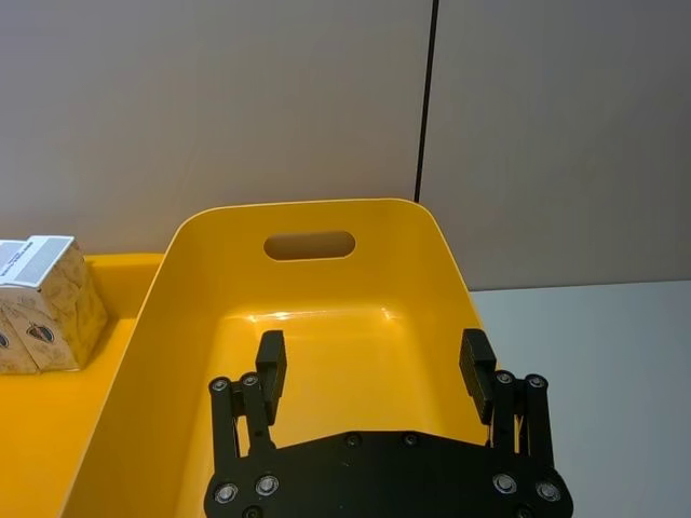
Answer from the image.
**Question:** Out of the point at <200, 463> and the point at <481, 485>, which is closer in?
**Answer:** the point at <481, 485>

**Question:** What's the difference between how far the point at <347, 232> is and how far the point at <588, 66> is from the camera?
**Answer:** approx. 74 millimetres

**Question:** Report the point-to-point distance between the point at <84, 21> and the point at <588, 66>.
**Answer:** approx. 346 millimetres

**Question:** how far apart the point at <538, 103> and the point at <357, 500>
**Answer:** approx. 313 millimetres

**Question:** Work out how far the point at <200, 463> is from the point at <481, 485>.
**Answer:** approx. 253 millimetres

